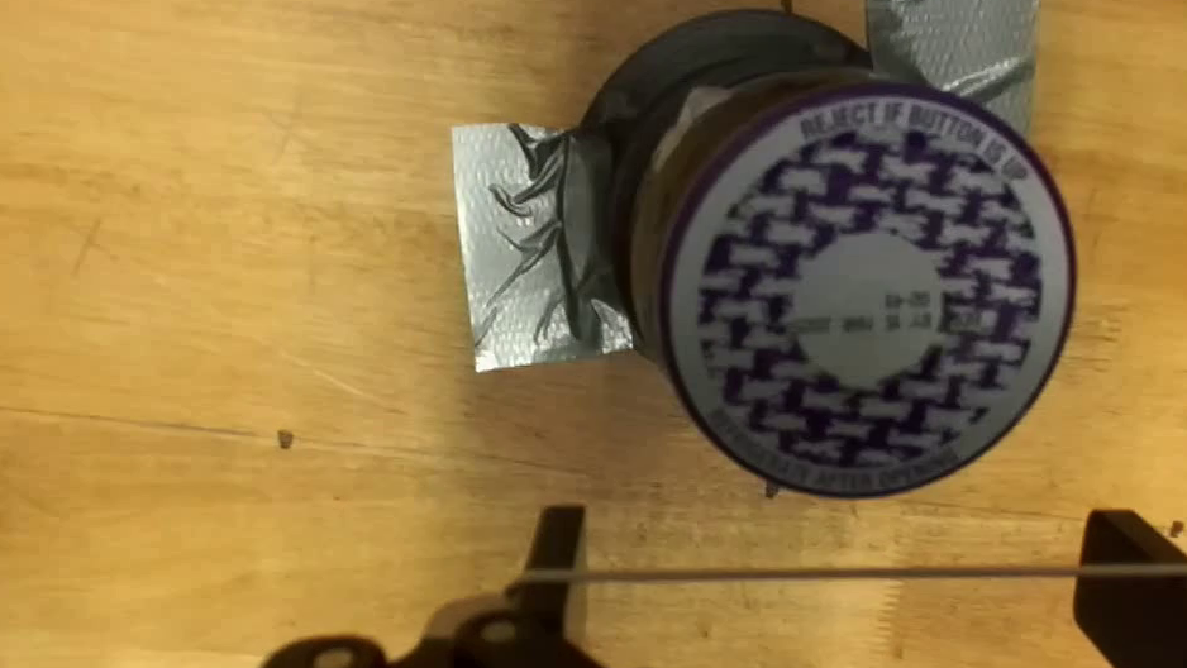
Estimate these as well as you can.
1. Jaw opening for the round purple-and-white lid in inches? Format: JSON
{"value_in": 2.5}
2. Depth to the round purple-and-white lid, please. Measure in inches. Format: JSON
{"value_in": 5.6}
